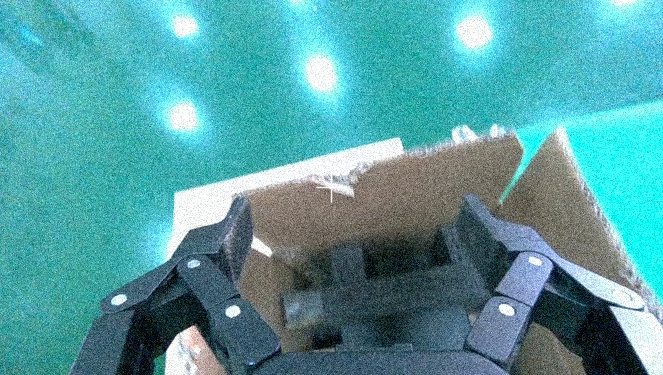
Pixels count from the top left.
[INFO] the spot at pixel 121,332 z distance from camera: 3.3 inches.
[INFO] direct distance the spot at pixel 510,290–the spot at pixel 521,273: 0.4 inches.
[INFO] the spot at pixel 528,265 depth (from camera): 4.1 inches.
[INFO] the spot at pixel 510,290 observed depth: 3.7 inches.
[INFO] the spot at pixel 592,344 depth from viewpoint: 3.8 inches.
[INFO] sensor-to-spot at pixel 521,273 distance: 4.0 inches.
